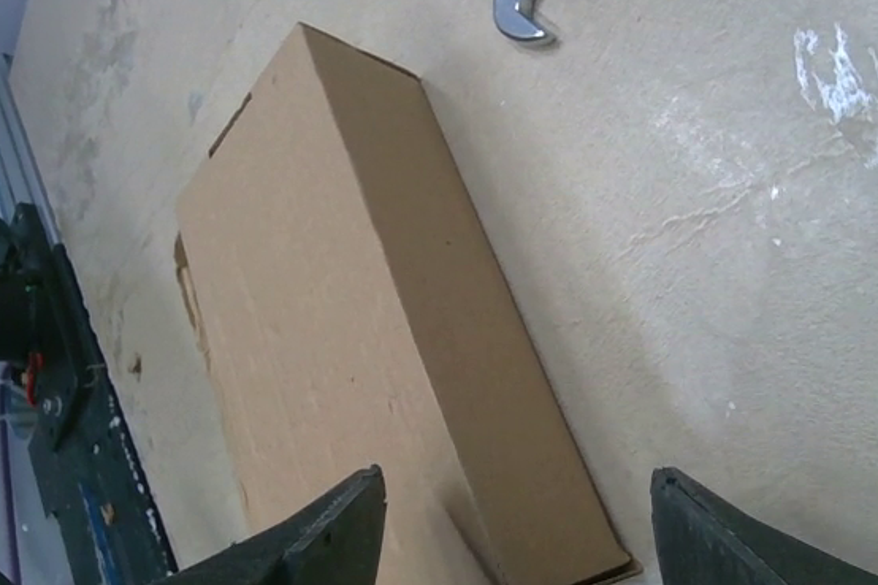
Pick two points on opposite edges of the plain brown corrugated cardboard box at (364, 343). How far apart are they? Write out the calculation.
True size ~ 10.2 cm
Edge pixels: (221, 407), (505, 281)
Apparent size = sqrt((505 - 221)**2 + (407 - 281)**2) = 311 px
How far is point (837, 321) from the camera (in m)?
0.155
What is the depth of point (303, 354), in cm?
19.8
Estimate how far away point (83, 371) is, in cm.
43.8
